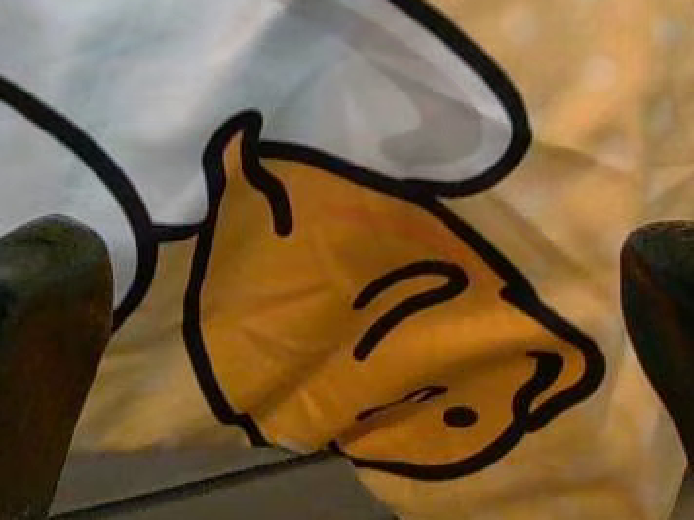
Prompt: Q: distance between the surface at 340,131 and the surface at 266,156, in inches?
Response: 0.9 in

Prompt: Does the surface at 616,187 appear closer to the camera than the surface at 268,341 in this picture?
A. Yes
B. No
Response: A

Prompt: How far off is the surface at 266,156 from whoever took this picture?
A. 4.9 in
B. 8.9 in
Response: B

